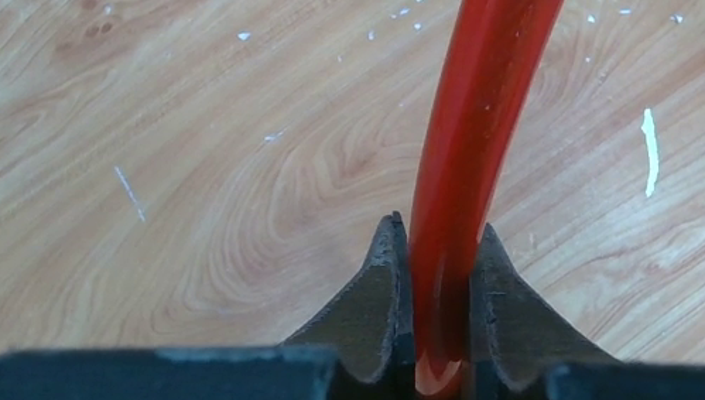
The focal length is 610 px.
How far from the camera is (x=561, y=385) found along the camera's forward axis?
33 millimetres

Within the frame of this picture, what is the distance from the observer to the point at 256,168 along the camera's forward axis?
23.3 centimetres

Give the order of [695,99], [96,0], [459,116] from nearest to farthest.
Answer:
[459,116] → [695,99] → [96,0]

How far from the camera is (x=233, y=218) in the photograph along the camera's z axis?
0.765 ft

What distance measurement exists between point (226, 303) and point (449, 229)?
0.477 ft

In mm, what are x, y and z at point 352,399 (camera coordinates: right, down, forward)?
(0, 12, 38)

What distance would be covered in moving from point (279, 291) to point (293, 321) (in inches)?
0.47

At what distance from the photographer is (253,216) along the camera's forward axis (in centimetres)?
23.2

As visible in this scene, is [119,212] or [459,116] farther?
[119,212]

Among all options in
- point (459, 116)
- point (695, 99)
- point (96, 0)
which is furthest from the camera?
point (96, 0)

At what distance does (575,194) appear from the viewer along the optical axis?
0.222 meters

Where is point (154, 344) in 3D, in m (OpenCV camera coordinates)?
(-0.069, 0.051, 0.235)

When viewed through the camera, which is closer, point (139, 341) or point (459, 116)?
point (459, 116)

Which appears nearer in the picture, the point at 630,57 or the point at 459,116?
the point at 459,116

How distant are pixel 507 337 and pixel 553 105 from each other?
16.2cm

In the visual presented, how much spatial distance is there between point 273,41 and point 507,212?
0.109m

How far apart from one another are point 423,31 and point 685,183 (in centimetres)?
11.7

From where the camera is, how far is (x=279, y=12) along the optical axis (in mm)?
233

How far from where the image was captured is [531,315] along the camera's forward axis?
8.8 centimetres

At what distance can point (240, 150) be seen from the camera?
0.233m

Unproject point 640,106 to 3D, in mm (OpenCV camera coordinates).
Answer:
(111, -36, 220)

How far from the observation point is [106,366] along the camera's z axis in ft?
0.122

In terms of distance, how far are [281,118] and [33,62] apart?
0.093 m
